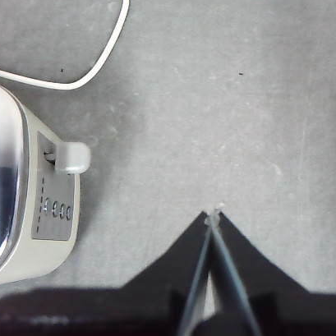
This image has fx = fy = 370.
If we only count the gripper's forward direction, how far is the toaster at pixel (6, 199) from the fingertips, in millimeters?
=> 105
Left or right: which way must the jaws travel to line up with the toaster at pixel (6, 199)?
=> left
